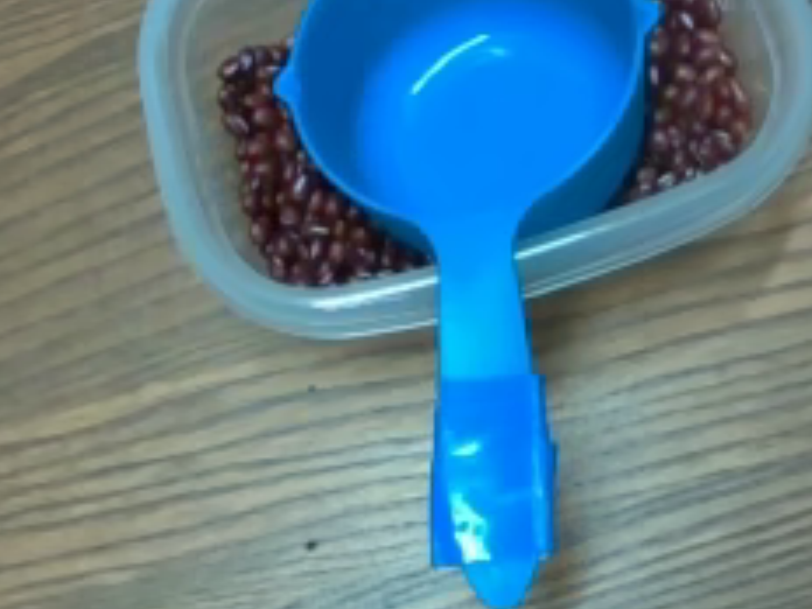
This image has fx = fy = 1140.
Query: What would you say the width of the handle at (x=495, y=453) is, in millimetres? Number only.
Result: 23
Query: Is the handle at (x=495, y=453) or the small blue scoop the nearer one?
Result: handle
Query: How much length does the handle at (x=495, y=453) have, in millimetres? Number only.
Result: 82
